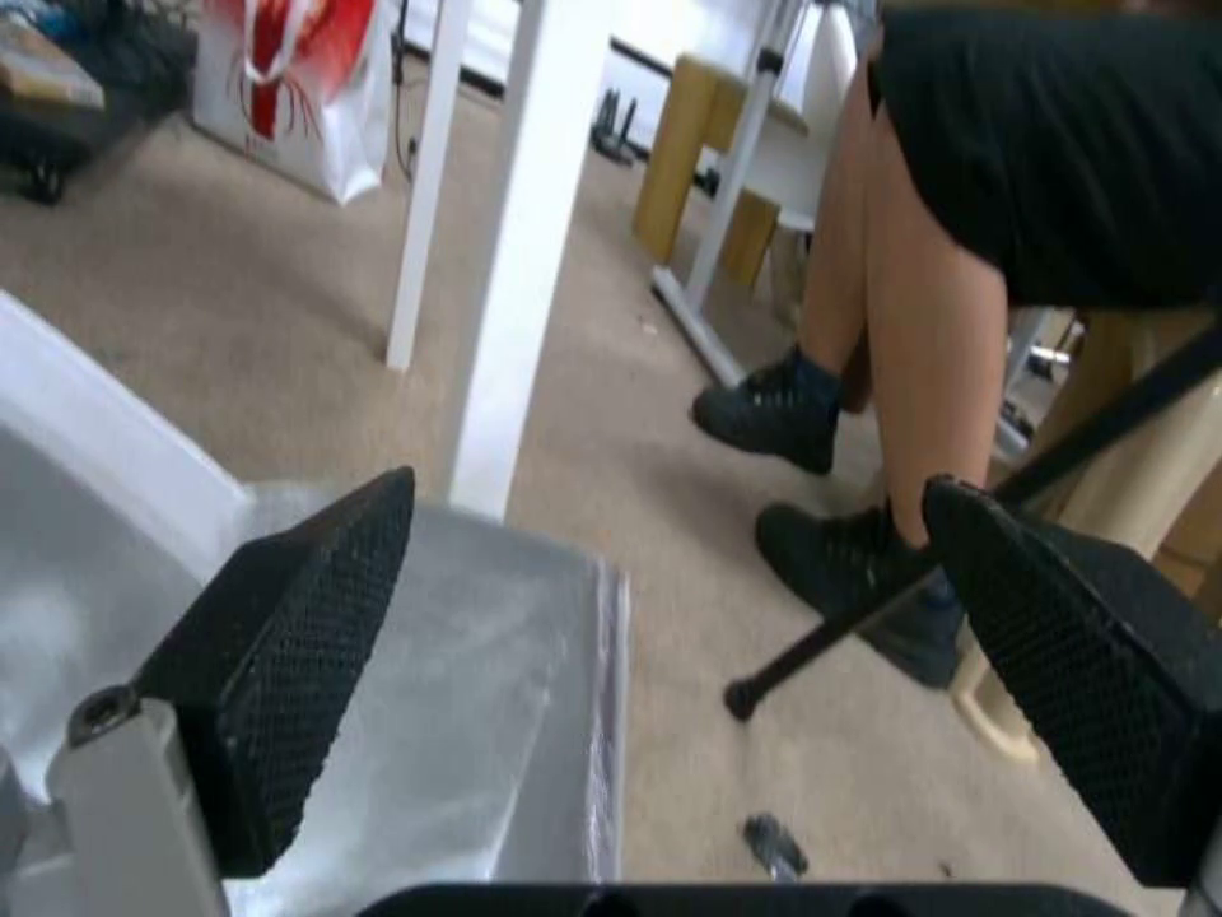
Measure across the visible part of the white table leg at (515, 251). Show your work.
Physical span ≈ 3.6 cm
Opposite edges: (482, 245), (560, 261)
Span in pixels = √((560 − 482)² + (261 − 245)²) = 80 px
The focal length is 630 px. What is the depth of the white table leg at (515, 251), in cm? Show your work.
Depth = focal length × physical span / span in pixels = 630 × 3.6 / 80 = 28.4 cm
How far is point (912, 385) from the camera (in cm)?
69.3
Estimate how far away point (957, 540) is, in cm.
11.3
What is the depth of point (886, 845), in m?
0.604
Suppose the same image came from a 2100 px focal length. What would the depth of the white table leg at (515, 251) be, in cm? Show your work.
Depth = focal length × physical span / span in pixels = 2100 × 3.6 / 80 = 94.5 cm
